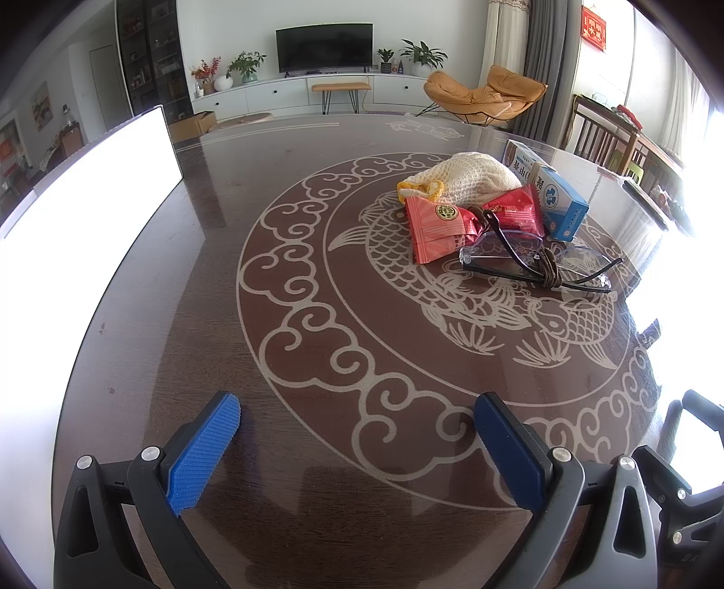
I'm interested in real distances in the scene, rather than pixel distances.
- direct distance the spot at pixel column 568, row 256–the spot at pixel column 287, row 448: 22.6 centimeters.
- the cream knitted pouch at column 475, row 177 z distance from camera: 15.9 centimeters.
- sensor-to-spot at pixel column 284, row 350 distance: 12.3 centimeters.
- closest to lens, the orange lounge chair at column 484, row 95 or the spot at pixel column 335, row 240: The spot at pixel column 335, row 240.
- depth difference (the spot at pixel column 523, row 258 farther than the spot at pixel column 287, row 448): 6.1 centimeters.
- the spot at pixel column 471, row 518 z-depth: 7.8 centimeters.
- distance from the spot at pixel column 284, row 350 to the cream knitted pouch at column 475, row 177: 16.2 centimeters.
